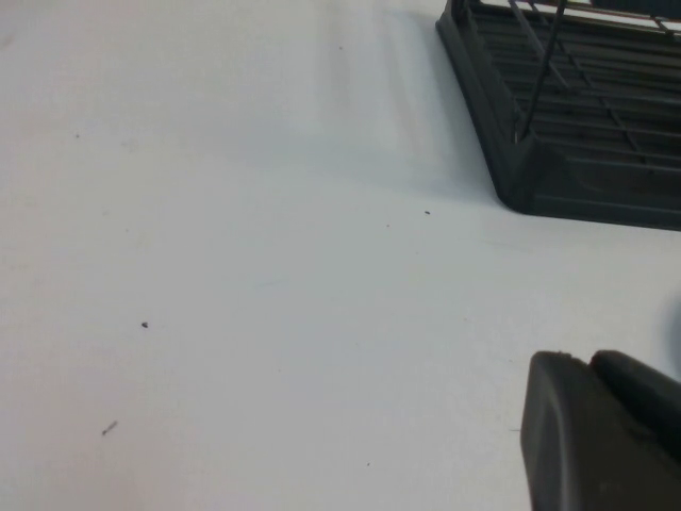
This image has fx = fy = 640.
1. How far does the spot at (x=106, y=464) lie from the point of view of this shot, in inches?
The depth is 9.5 inches.
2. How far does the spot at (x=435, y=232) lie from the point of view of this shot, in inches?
The depth is 14.8 inches.
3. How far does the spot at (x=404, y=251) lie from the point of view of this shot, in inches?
The depth is 14.2 inches.
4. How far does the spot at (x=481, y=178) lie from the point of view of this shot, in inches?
The depth is 16.8 inches.
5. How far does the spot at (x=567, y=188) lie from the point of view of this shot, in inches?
The depth is 15.4 inches.
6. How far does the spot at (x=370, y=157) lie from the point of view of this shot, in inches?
The depth is 17.2 inches.
